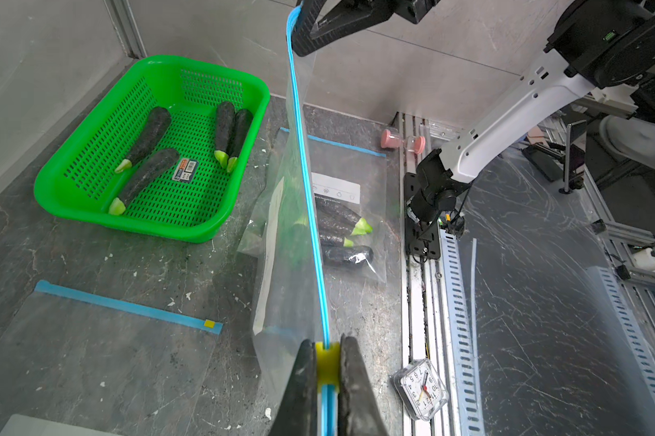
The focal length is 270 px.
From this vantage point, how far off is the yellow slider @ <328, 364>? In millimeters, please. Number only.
83
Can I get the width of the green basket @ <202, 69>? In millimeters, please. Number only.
270
